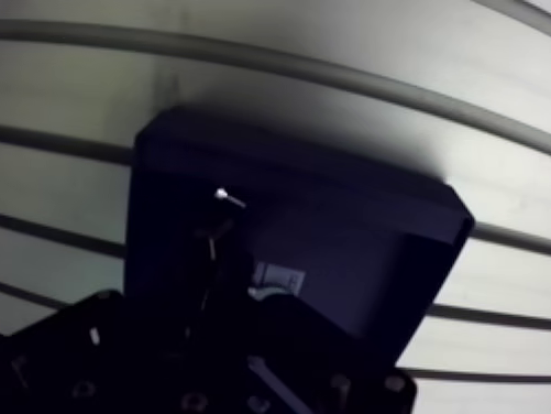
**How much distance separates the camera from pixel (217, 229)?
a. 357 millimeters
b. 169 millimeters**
b.

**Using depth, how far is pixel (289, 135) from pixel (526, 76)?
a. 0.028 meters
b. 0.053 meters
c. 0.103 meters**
c.

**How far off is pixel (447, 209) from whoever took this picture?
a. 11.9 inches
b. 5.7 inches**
b.

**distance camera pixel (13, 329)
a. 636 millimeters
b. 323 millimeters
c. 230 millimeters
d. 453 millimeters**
c.

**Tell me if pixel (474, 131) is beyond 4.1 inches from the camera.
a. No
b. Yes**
b.

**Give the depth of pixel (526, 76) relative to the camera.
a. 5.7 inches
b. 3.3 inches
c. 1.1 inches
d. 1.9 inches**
a.

